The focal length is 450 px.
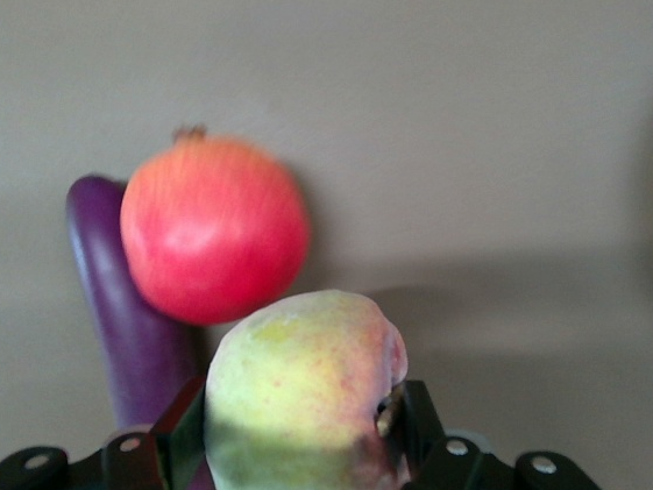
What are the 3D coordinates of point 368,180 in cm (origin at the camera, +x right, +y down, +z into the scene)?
(2.1, -3.2, 22.5)

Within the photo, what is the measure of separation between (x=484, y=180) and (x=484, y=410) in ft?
0.379

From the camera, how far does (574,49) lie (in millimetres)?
211

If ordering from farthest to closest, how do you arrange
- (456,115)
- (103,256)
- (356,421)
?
(456,115) → (103,256) → (356,421)

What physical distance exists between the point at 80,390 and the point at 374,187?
0.626 ft

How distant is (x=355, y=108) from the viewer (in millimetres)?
223

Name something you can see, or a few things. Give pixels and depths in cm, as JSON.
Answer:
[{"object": "pale yellow blushed fruit", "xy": [303, 400], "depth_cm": 12.5}]

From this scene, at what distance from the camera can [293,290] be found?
23.2cm

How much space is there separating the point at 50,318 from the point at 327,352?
0.618 ft

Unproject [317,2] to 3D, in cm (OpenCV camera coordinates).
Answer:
(-0.5, -12.1, 22.2)

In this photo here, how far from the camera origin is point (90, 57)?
234mm

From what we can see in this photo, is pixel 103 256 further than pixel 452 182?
No

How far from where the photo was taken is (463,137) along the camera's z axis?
219 mm

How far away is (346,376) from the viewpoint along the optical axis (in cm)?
12.8

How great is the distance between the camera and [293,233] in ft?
0.567

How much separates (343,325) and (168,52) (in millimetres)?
177

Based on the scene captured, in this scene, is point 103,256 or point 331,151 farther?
point 331,151

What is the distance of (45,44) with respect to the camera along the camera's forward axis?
0.236 meters
